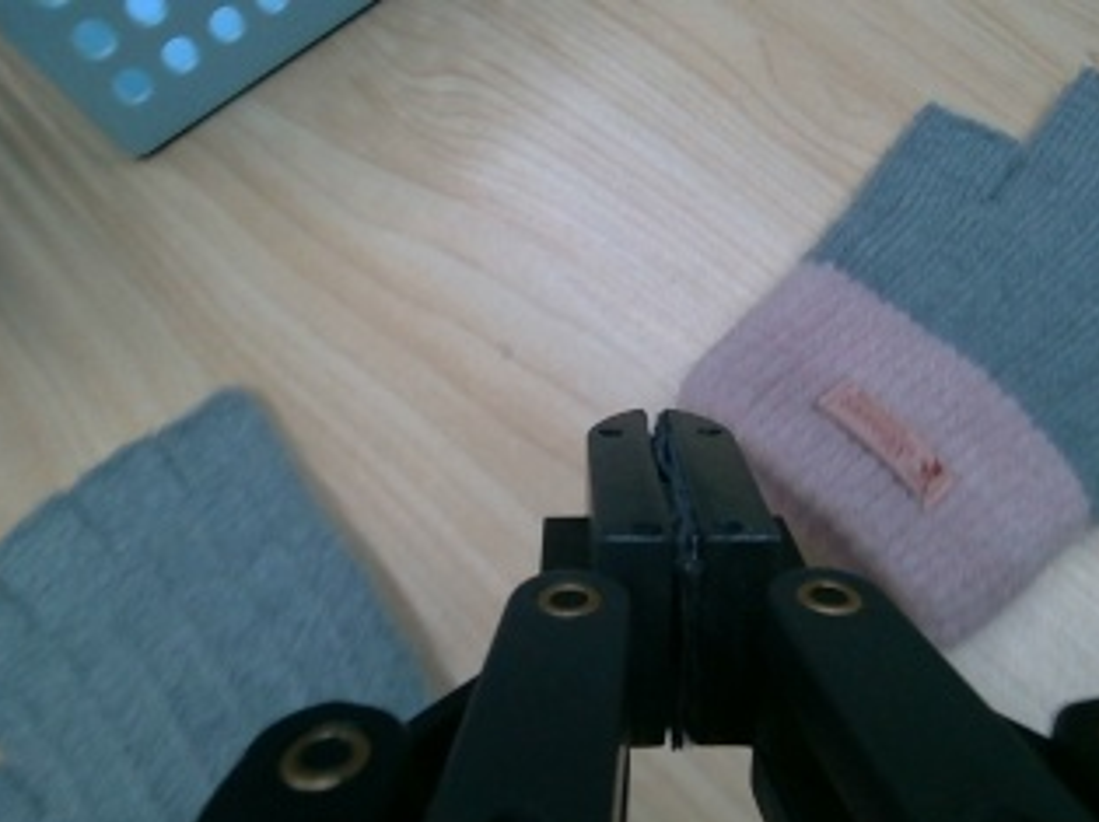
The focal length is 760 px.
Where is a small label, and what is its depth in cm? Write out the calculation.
Location: (845, 404)
Opposite edges: (836, 389), (944, 493)
Size in the image = sqrt((944 - 836)**2 + (493 - 389)**2) = 150 px
Real size ~ 3.0 cm
Depth = focal length * real size / size in the image = 760 * 3.0 / 150 = 15.2 cm
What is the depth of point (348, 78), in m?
0.226
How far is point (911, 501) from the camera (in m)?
0.154
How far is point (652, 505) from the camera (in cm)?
8.3
